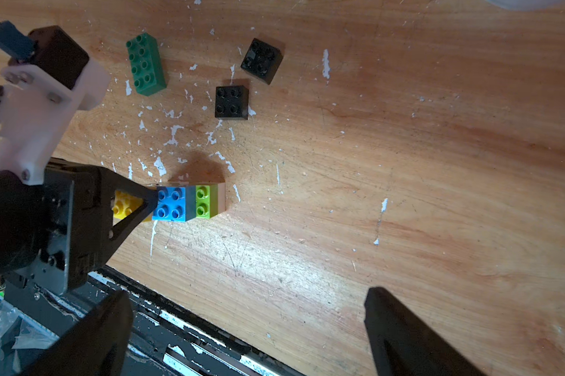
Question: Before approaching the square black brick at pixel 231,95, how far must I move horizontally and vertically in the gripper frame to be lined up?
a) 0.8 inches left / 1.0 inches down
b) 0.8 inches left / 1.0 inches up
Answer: b

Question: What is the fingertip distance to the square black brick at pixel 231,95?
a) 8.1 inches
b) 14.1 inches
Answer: a

